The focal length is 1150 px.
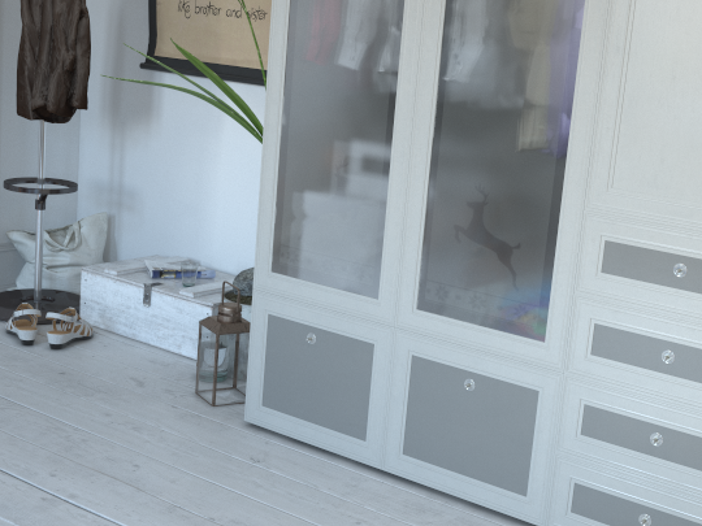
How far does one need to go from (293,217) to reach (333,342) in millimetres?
2579

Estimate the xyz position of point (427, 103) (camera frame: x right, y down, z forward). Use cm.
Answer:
(18, -38, 276)

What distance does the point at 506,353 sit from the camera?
2.70 meters

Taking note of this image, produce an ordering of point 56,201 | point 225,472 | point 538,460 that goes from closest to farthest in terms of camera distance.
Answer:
point 538,460 → point 225,472 → point 56,201

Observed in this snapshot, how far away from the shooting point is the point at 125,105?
4.49m

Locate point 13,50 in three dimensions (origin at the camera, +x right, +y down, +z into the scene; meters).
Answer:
(-1.25, -0.79, 4.34)

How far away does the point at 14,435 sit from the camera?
3.06m

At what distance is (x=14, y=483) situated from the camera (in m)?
2.76

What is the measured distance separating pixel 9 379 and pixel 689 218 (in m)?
2.09

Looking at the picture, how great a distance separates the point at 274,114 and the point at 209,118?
1.22 m

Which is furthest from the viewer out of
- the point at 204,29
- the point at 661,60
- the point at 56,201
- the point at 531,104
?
the point at 531,104

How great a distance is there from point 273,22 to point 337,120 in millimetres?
2919

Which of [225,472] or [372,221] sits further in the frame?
[372,221]

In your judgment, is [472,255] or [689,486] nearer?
[689,486]

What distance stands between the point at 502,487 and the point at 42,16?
7.48ft

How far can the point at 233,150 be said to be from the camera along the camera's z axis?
13.7 ft

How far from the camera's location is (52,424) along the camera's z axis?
10.4 ft

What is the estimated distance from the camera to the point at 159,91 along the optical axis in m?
4.36

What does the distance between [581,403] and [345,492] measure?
642 millimetres

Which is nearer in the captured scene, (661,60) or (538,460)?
(661,60)

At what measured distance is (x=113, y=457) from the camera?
2.96 meters

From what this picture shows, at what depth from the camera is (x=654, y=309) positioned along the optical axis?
2465 millimetres

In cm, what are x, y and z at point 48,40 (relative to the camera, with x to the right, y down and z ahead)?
(-102, -75, 393)
